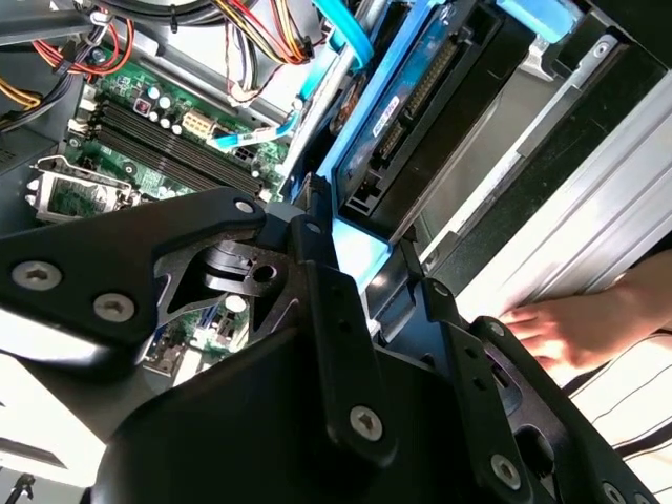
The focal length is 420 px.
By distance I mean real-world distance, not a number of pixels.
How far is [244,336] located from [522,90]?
33.2 cm

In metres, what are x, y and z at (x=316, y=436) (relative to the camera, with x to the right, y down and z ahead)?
(-0.003, 0.028, 0.062)

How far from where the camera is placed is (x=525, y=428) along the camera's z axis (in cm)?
10.0

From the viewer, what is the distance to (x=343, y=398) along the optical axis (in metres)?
0.066

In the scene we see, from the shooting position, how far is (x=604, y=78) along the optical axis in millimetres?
155

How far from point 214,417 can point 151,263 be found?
0.032 m

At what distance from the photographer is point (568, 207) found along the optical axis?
14.60 inches

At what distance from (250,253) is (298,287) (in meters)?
0.019

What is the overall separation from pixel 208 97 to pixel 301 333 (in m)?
0.282

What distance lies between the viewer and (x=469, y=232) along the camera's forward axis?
190 millimetres

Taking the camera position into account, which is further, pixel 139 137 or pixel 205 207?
pixel 139 137

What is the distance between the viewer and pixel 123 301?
0.067m

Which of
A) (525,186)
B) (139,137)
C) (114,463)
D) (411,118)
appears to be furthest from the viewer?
(139,137)

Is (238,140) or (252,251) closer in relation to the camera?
(252,251)

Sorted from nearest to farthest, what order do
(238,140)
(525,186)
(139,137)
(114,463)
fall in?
(114,463) < (525,186) < (238,140) < (139,137)

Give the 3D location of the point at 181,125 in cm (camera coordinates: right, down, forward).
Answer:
(-11.6, -9.4, 31.4)

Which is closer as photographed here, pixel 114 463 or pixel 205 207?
pixel 114 463

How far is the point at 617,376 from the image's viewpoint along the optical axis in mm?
534

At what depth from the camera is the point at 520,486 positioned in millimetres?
67

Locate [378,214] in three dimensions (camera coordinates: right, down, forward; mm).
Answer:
(16, -12, 147)

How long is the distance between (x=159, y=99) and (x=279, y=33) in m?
0.118

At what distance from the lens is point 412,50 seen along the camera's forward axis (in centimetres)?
13.8

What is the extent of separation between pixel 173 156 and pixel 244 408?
304 mm
